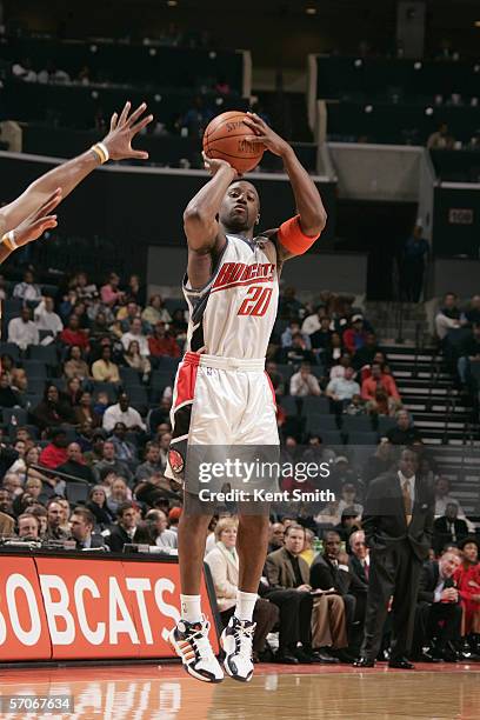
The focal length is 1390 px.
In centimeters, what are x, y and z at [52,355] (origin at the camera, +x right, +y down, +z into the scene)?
(-277, -6, 2048)

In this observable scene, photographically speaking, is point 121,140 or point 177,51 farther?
point 177,51

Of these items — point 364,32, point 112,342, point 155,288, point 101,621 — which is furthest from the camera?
point 364,32

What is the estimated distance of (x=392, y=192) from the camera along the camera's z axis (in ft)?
99.3

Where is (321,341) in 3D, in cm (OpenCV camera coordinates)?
(138, -31, 2350)

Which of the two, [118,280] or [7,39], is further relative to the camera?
[7,39]

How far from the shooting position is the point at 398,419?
2083 cm

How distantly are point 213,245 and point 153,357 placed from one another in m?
14.8

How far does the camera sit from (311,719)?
847cm

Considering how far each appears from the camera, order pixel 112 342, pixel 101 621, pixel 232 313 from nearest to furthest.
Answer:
pixel 232 313, pixel 101 621, pixel 112 342

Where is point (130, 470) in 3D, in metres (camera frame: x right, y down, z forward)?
(-1.38, 1.38, 17.39)

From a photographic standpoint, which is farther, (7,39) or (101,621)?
(7,39)

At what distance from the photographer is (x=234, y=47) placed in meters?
37.0

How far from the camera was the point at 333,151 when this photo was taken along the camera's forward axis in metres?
29.9

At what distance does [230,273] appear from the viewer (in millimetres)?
6754

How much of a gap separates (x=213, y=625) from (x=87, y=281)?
1306 centimetres

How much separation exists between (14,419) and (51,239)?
9256mm

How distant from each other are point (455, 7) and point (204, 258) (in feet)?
100

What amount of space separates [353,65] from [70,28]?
8390 mm

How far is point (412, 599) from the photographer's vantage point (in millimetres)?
13922

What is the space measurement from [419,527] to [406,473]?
815 millimetres

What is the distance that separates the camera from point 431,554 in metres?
16.4

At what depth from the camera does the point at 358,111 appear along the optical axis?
3067 cm
